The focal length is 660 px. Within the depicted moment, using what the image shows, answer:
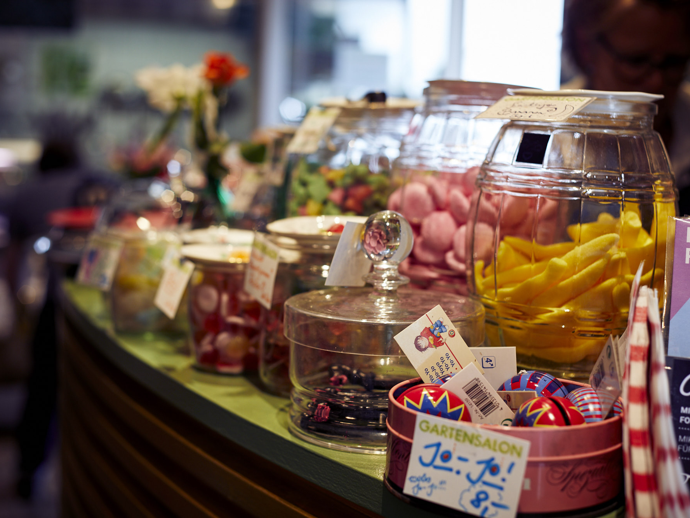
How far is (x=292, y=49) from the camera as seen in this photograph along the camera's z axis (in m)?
5.86

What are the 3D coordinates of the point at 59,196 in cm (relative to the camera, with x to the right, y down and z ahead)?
(-160, -35, 376)

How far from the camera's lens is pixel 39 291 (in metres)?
3.71

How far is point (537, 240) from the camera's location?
89cm

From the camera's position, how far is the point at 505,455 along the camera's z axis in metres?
0.60

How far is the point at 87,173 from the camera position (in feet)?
13.6

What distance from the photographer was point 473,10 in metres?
4.09

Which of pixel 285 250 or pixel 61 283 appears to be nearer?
pixel 285 250

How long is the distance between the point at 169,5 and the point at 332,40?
1.81 m

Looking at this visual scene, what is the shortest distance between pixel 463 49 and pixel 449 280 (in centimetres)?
333

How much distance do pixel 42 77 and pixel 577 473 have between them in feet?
22.4

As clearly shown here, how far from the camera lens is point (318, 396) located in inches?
34.0

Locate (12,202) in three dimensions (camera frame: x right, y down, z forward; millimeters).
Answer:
(-2102, -359, 4238)

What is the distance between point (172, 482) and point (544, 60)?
126 inches

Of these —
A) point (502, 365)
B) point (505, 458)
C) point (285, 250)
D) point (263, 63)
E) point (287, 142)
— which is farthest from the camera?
point (263, 63)

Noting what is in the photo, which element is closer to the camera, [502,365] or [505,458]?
[505,458]

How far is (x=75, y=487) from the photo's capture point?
5.99 ft

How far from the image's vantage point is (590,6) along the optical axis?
2.00 metres

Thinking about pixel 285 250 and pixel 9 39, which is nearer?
pixel 285 250

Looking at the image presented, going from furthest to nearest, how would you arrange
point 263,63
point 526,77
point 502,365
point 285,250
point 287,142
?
point 263,63 → point 526,77 → point 287,142 → point 285,250 → point 502,365

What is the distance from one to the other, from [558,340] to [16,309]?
4.00 meters

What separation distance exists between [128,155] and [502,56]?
2.23 m

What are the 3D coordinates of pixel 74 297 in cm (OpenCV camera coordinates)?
(-76, 11, 187)
